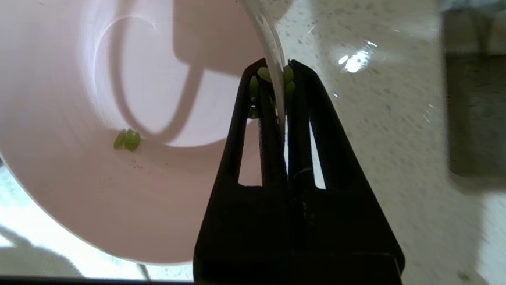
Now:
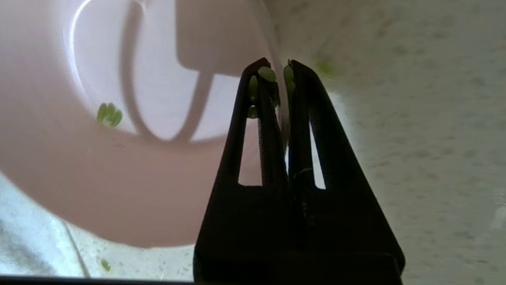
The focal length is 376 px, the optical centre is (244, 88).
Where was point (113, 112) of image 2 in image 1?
hidden
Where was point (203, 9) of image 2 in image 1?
out of view
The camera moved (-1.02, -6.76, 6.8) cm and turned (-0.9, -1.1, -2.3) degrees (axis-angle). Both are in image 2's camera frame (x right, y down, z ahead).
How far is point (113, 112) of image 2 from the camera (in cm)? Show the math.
Same point in image 1: hidden, so can't triangulate
Depth by eye ~ 17.7 cm
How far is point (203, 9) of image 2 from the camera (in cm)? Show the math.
Same point in image 1: out of view, so can't triangulate
Depth by eye ~ 14.8 cm
